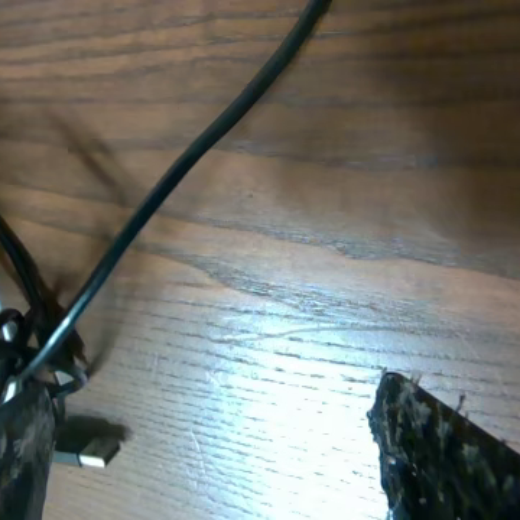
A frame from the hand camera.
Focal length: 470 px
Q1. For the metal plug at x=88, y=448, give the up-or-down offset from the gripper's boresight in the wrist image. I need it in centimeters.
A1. 8.0 down

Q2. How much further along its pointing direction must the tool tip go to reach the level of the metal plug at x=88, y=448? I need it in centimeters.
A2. 7.0

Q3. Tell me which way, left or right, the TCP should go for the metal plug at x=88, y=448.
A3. left

